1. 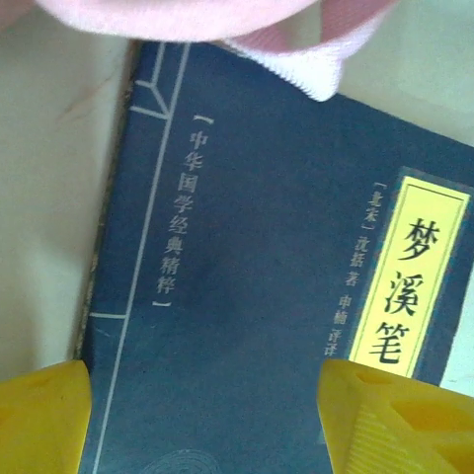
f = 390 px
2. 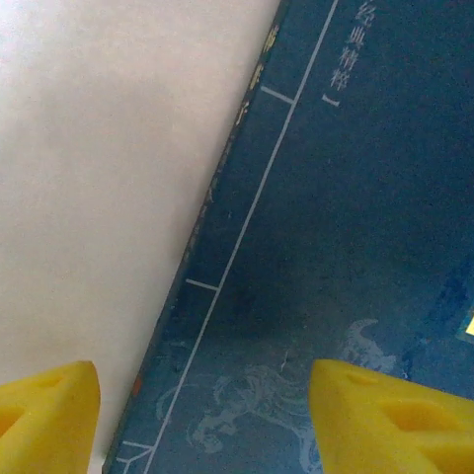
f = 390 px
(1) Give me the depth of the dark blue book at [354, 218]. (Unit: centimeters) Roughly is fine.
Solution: roughly 10 cm
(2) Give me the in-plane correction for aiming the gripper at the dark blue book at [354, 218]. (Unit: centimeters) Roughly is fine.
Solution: right by 4 cm, up by 3 cm
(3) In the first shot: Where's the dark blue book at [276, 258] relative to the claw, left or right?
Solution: right
